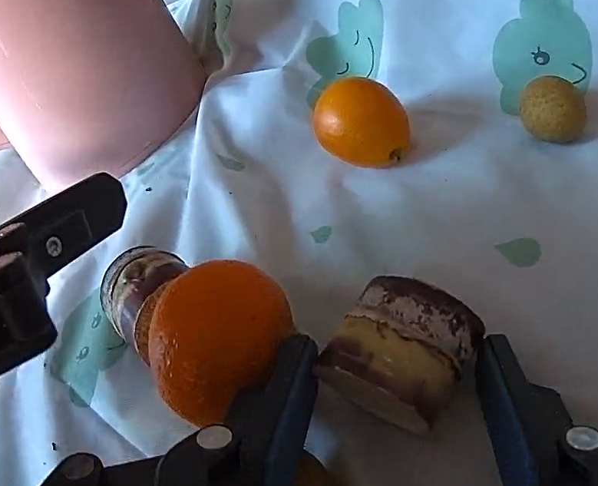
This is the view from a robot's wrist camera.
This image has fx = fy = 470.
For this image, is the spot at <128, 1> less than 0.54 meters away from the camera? yes
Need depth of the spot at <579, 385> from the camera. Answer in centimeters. 10 centimeters
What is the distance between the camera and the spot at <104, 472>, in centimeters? 8 centimeters
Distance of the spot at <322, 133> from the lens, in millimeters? 181 millimeters
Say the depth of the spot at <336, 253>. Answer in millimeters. 162 millimeters
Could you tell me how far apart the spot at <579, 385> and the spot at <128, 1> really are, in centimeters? 28 centimeters
